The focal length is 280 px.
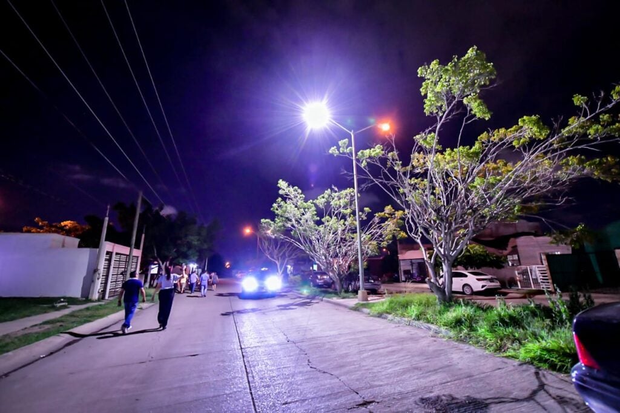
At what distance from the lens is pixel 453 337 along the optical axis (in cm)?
637

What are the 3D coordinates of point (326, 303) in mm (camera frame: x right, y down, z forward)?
(861, 5024, 14555)

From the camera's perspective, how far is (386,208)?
50.6 ft

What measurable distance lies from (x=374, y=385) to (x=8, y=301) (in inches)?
730

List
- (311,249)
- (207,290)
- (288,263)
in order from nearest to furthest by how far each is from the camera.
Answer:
(311,249), (207,290), (288,263)

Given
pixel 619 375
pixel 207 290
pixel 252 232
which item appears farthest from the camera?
pixel 252 232

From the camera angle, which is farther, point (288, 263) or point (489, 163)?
point (288, 263)

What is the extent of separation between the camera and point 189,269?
977 inches

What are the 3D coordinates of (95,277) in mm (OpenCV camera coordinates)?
(-11996, 3942, 15734)

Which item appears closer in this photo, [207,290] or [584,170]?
[584,170]

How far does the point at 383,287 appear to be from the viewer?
23.1m

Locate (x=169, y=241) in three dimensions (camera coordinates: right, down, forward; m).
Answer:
(-17.32, 4.30, 34.78)

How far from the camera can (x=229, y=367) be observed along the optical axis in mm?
4961

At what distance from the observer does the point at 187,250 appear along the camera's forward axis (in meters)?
36.0

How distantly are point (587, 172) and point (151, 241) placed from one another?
3708 centimetres

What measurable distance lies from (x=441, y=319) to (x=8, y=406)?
8174mm

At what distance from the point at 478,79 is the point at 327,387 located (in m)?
8.88

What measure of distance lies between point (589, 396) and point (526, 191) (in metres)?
8.91

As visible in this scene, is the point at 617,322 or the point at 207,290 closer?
the point at 617,322

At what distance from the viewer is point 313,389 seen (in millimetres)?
3967

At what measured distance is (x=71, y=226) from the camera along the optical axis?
40.8 meters

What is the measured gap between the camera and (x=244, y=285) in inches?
774

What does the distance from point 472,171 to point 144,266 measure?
40892 millimetres
